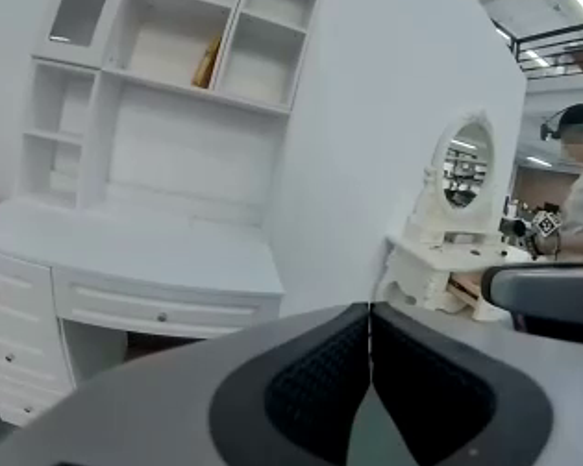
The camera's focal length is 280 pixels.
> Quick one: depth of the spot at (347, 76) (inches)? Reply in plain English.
The spot at (347, 76) appears at a camera distance of 46.5 in.
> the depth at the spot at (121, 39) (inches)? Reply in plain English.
Measured from the camera, the spot at (121, 39) is 34.2 in away.
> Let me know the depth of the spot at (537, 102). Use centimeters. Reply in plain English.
The spot at (537, 102) sits 275.1 cm from the camera.
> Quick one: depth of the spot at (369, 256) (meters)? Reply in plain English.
The spot at (369, 256) lies at roughly 1.568 m from the camera.
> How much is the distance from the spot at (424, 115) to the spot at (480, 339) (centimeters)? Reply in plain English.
The straight-line distance between the spot at (424, 115) and the spot at (480, 339) is 161.2 cm.
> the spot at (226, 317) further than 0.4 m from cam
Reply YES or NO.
YES
